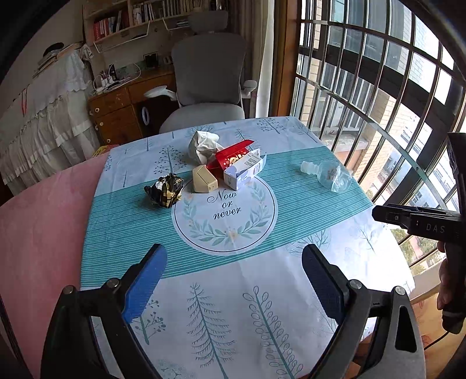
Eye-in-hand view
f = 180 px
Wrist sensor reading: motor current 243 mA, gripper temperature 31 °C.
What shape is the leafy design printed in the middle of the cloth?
The leafy design is roughly circular, like a wreath.
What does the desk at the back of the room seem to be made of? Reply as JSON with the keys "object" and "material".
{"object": "desk", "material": "wood"}
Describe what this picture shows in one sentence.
A robot gripper's dark fingers are held over a cloth-covered surface with several small items on it, in a room with a chair and a barred window.
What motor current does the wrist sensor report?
The motor current is 243 mA.
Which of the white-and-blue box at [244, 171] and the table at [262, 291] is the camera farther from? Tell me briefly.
The white-and-blue box is the farther one.
